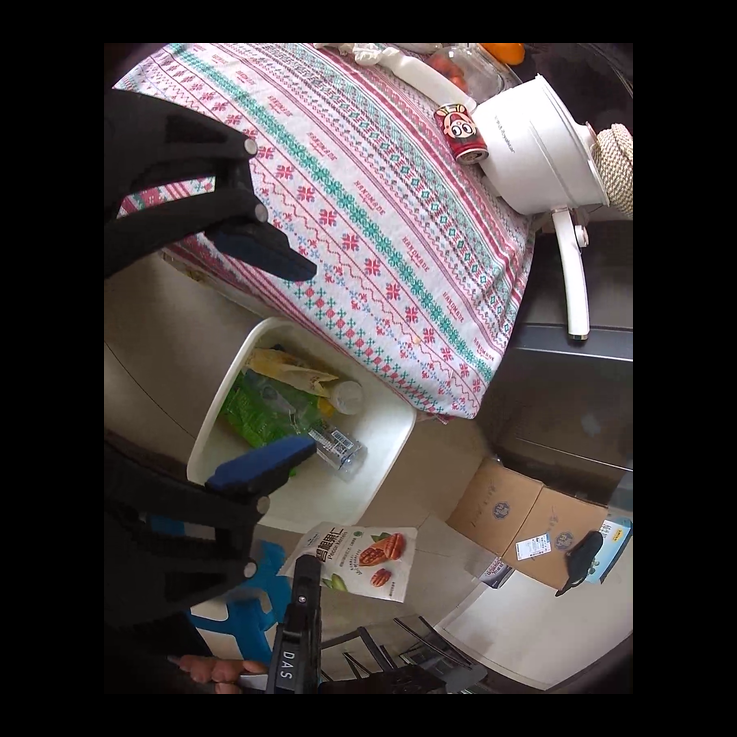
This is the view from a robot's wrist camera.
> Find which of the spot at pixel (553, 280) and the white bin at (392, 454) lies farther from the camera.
spot at pixel (553, 280)
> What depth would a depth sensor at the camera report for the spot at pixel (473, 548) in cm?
111.4
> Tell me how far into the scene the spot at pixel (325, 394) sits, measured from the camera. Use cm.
37.3
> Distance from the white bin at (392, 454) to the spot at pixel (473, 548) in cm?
143.3
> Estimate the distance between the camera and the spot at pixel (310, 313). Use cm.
18.0
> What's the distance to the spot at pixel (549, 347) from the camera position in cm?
36.3
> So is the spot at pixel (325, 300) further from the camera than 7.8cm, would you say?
Yes
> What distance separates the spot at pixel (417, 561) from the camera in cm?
82.2
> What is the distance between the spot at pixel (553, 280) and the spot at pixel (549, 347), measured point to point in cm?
22.4
